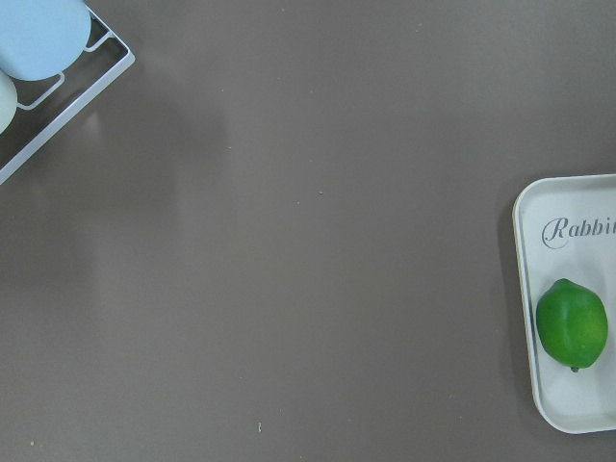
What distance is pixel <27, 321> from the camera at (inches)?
14.6 inches.
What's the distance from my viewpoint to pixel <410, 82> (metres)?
0.408 metres.
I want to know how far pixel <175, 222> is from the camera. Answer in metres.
0.386 metres.
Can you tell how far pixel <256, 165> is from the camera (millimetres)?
394 millimetres.
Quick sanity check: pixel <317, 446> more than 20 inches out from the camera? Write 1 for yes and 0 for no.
0
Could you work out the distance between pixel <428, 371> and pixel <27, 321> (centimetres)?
34.1 centimetres.
